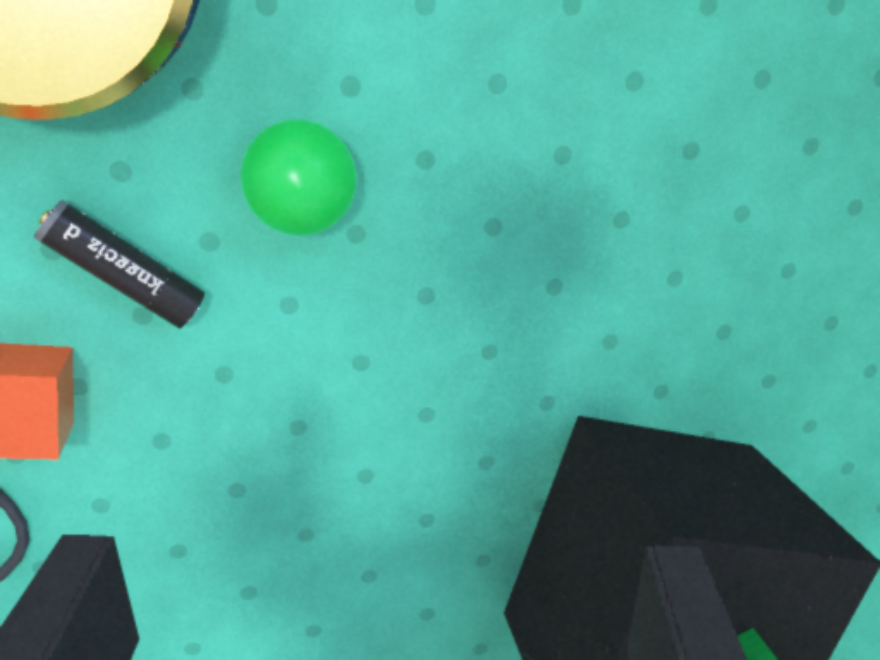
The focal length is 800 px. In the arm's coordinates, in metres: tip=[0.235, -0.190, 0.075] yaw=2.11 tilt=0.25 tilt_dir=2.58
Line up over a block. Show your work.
Block: pixel (35, 401)
Going straight down, the gripper lands at: (313, 265)
Error right in the image ≈ -0.086 m
Error up in the image ≈ -0.030 m
Image right, in the arm's axes = (cos(yaw), sin(yaw)) = (cos(2.11), sin(2.11)) = (-0.513, 0.858)
Image up, in the arm's axes = (-sin(yaw), cos(yaw)) = (-0.858, -0.513)
Move = error right * image right + error up * image up = -0.086 * (-0.513, 0.858) + (-0.030) * (-0.858, -0.513) = (0.070, -0.058) m
Goal = tip + move = (0.235, -0.190) + (0.070, -0.058) = (0.305, -0.248) m
Distance to move = sqrt(0.070^2 + (-0.058)^2) = 0.091 m
Lined up already (within 0.02 m)? 0.091 >= 0.02, so no
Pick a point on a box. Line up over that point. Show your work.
Box: pixel (681, 502)
Going straight down, the gripper lands at: (313, 265)
Error right in the image ≈ 0.114 m
Error up in the image ≈ -0.071 m
Image right, in the arm's axes = (cos(yaw), sin(yaw)) = (cos(2.11), sin(2.11)) = (-0.513, 0.858)
Image up, in the arm's axes = (-sin(yaw), cos(yaw)) = (-0.858, -0.513)
Move = error right * image right + error up * image up = 0.114 * (-0.513, 0.858) + (-0.071) * (-0.858, -0.513) = (0.002, 0.134) m
Goal = tip + move = (0.235, -0.190) + (0.002, 0.134) = (0.237, -0.056) m
Distance to move = sqrt(0.002^2 + 0.134^2) = 0.134 m
Lined up already (within 0.02 m)? 0.134 >= 0.02, so no
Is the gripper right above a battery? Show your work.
Battery: pixel (119, 263)
Going straight down, the gripper lands at: (313, 265)
Error right in the image ≈ -0.058 m
Error up in the image ≈ 0.008 m
Image right, in the arm's axes = (cos(yaw), sin(yaw)) = (cos(2.11), sin(2.11)) = (-0.513, 0.858)
Image up, in the arm's axes = (-sin(yaw), cos(yaw)) = (-0.858, -0.513)
Move = error right * image right + error up * image up = -0.058 * (-0.513, 0.858) + 0.008 * (-0.858, -0.513) = (0.023, -0.054) m
Goal = tip + move = (0.235, -0.190) + (0.023, -0.054) = (0.258, -0.244) m
Distance to move = sqrt(0.023^2 + (-0.054)^2) = 0.059 m
Lined up (within 0.02 m)? 0.059 >= 0.02, so no
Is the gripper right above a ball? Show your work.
Ball: pixel (298, 177)
Going straight down, the gripper lands at: (313, 265)
Error right in the image ≈ -0.005 m
Error up in the image ≈ 0.037 m
Image right, in the arm's axes = (cos(yaw), sin(yaw)) = (cos(2.11), sin(2.11)) = (-0.513, 0.858)
Image up, in the arm's axes = (-sin(yaw), cos(yaw)) = (-0.858, -0.513)
Move = error right * image right + error up * image up = -0.005 * (-0.513, 0.858) + 0.037 * (-0.858, -0.513) = (-0.029, -0.023) m
Goal = tip + move = (0.235, -0.190) + (-0.029, -0.023) = (0.206, -0.213) m
Distance to move = sqrt((-0.029)^2 + (-0.023)^2) = 0.037 m
Lined up (within 0.02 m)? 0.037 >= 0.02, so no
